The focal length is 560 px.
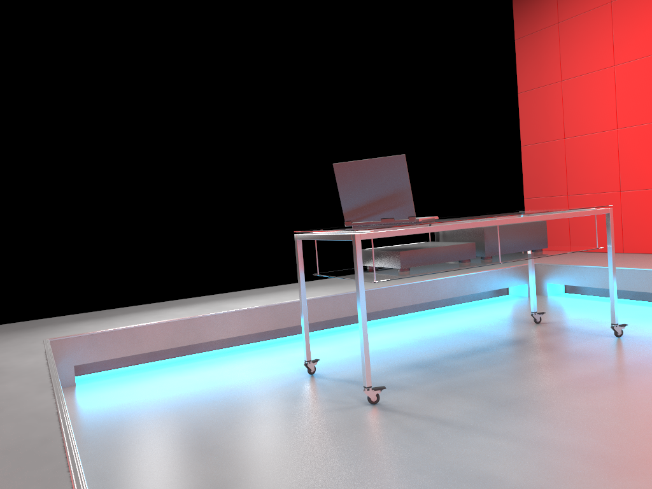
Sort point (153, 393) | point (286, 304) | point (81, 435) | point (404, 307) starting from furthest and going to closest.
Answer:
point (404, 307), point (286, 304), point (153, 393), point (81, 435)

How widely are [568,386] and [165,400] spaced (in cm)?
169

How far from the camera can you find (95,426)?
2.22 meters

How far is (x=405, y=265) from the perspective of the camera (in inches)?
97.2

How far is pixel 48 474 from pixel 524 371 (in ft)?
6.39

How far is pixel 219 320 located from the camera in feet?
10.4

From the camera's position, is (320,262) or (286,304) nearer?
(286,304)

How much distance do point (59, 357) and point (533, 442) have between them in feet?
7.29

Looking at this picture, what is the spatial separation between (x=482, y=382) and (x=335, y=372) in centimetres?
69

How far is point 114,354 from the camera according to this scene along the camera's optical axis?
115 inches

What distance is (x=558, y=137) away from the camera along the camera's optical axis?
5.02 meters

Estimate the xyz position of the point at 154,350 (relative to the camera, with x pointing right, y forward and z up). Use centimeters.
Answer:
(-92, 301, -57)

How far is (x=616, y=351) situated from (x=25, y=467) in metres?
2.51

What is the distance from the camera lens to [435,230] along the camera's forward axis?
2.35 meters

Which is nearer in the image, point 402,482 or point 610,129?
point 402,482

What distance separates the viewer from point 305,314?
2656 mm

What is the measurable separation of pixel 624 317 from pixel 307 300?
6.26ft

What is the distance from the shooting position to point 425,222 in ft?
7.97

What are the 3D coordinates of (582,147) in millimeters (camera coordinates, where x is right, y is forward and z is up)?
(2187, 4818, 828)

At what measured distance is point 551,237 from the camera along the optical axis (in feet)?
17.0

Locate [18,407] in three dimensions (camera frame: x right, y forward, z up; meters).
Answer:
(-0.93, 1.71, -0.49)

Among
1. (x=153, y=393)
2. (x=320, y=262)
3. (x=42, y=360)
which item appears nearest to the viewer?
(x=42, y=360)

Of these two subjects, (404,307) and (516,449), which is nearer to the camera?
(516,449)
